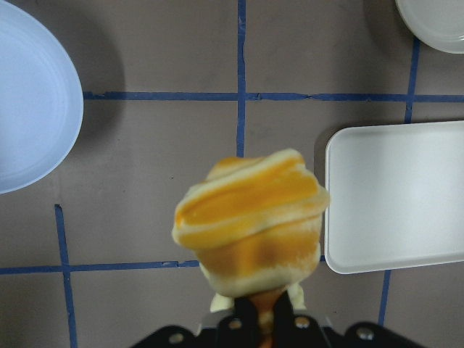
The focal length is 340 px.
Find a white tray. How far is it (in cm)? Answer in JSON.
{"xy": [395, 177], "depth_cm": 49.0}
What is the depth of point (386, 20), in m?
0.439
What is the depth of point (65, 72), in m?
0.409
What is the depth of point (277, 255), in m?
0.132
